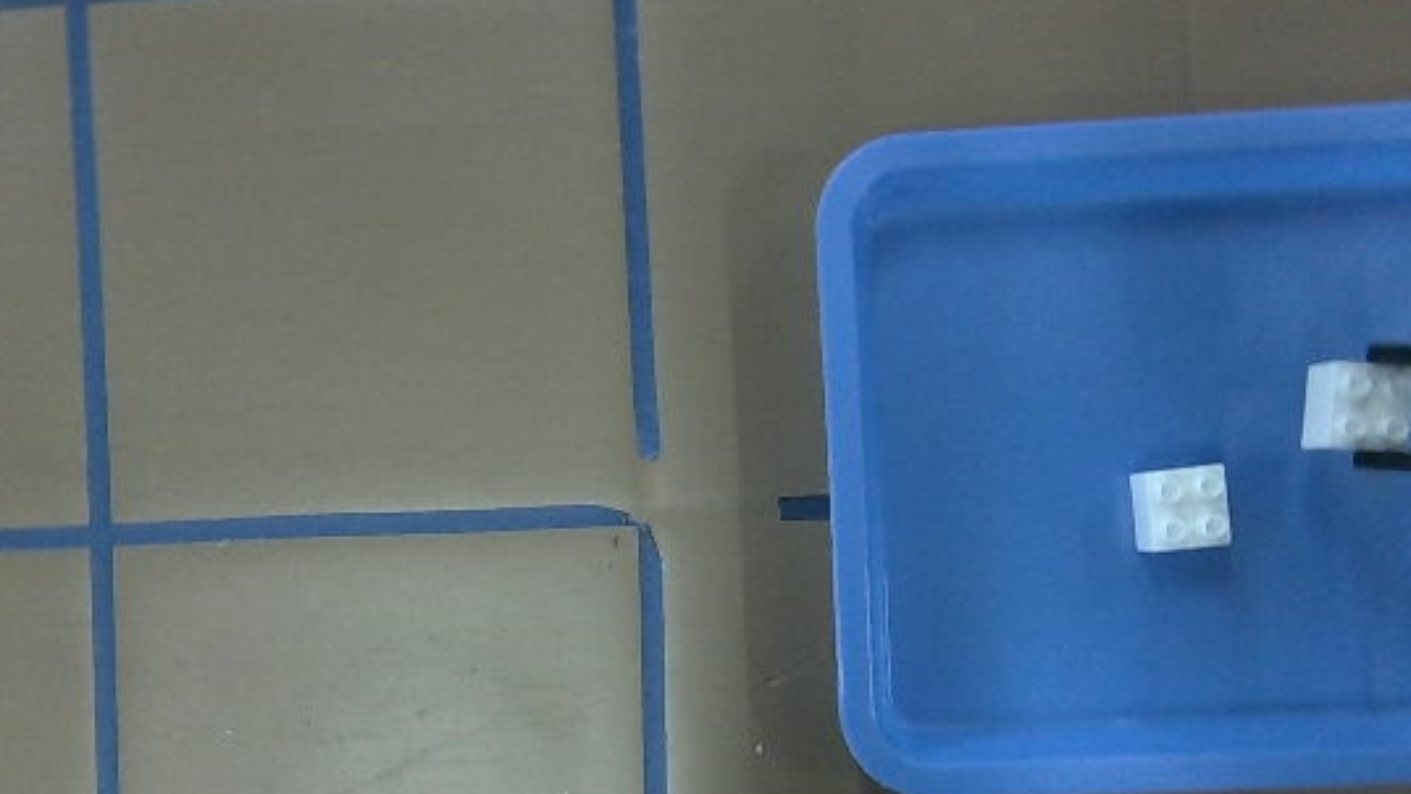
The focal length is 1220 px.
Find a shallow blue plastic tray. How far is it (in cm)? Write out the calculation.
Pixel: (1065, 308)
Edge pixels: (1154, 119), (1181, 789)
Apparent size = sqrt((1181 - 1154)**2 + (789 - 119)**2) = 671 px
True size ~ 26.9 cm
Depth = focal length * true size / apparent size = 1220 * 26.9 / 671 = 48.9 cm
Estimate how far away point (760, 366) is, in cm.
52.5
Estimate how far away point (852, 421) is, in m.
0.492
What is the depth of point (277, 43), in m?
0.533
